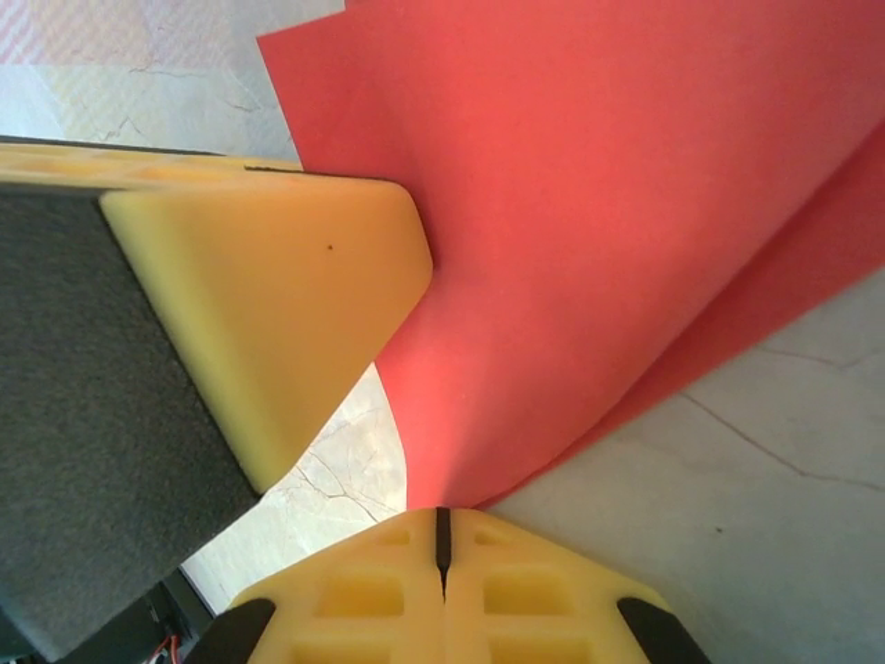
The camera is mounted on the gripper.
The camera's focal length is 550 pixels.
Operator: The gripper needs to line up with the paper at (x=622, y=234); what side-to-side move does that take in centimetres?
Robot: right: 1.9 centimeters
Operator: Gripper-frame vertical error to the paper at (x=622, y=234) in centimetres?
Robot: up: 5.6 centimeters
